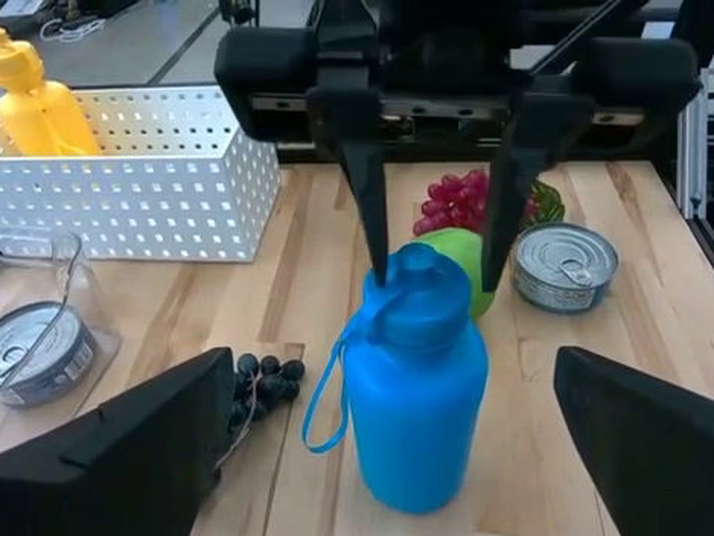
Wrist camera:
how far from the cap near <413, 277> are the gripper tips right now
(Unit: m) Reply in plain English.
Distance is 0.097 metres.
